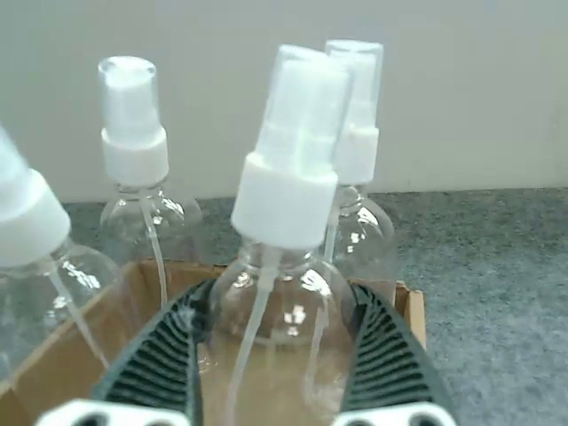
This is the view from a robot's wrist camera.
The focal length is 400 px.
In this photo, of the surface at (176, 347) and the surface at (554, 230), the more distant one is the surface at (554, 230).
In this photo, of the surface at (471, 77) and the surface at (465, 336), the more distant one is the surface at (471, 77).
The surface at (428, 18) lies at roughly 299 mm from the camera.
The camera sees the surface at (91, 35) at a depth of 315 mm.
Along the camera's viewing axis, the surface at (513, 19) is 296 mm out.
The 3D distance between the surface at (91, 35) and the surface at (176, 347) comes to 310 mm.
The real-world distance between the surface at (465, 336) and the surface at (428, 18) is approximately 228 mm.
